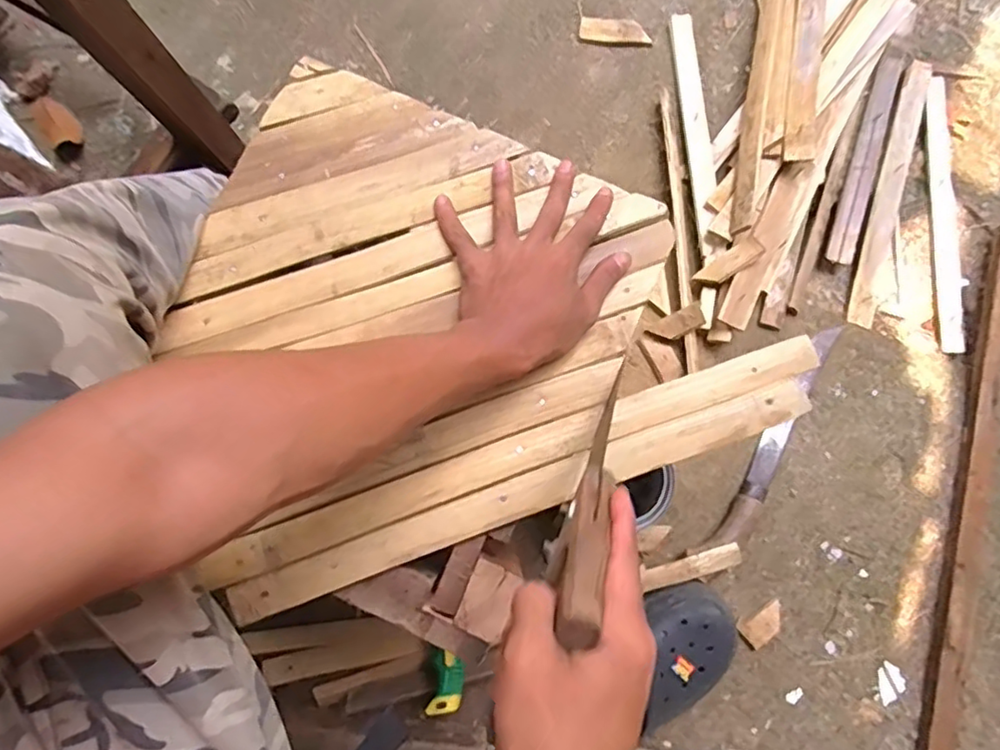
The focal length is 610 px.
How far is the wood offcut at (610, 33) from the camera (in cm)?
84.2
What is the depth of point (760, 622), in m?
0.700
